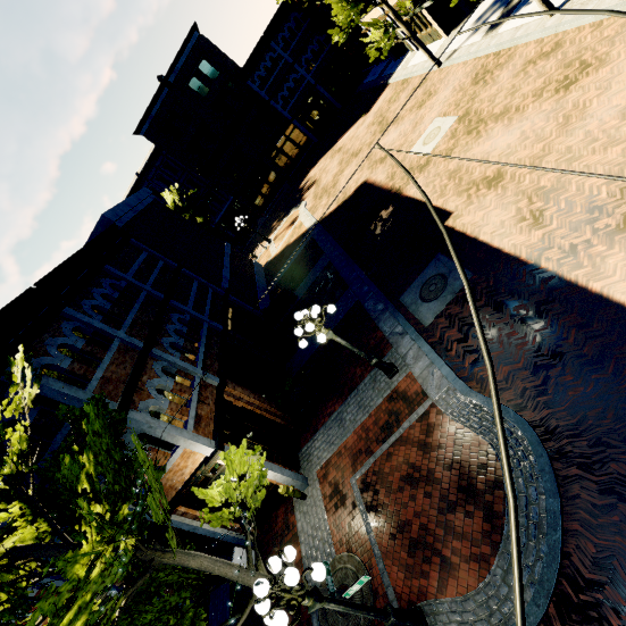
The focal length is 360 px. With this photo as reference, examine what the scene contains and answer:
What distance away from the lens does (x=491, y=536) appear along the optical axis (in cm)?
693

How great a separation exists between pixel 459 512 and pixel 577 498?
2202 mm

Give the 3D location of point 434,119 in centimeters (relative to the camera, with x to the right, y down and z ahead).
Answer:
(596, -953, 1779)

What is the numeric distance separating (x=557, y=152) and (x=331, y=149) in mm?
24258

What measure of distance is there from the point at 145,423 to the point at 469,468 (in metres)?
7.82

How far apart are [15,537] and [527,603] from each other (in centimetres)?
774

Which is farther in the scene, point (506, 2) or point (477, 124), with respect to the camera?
point (506, 2)

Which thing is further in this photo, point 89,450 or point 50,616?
point 89,450

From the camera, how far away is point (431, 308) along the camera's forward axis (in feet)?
37.1

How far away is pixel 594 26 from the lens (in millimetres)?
11664

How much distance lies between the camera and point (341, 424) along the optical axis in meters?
11.8

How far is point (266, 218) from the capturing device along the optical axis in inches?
1543

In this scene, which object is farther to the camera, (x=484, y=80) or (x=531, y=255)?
(x=484, y=80)

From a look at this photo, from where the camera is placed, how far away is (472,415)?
8354 millimetres

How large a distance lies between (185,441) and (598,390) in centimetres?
943

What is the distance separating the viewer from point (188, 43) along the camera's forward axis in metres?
32.9

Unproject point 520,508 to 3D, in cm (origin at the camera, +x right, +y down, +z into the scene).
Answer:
(376, 353, 675)

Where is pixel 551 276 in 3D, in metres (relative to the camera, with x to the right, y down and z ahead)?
(5.55, -0.86, 8.56)

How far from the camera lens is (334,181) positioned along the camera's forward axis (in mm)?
26210

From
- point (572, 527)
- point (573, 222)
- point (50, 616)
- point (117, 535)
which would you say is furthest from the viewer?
point (573, 222)

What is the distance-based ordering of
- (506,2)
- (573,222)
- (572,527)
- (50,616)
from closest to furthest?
(50,616)
(572,527)
(573,222)
(506,2)

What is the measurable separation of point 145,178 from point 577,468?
4573 cm

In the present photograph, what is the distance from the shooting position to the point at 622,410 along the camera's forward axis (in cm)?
630
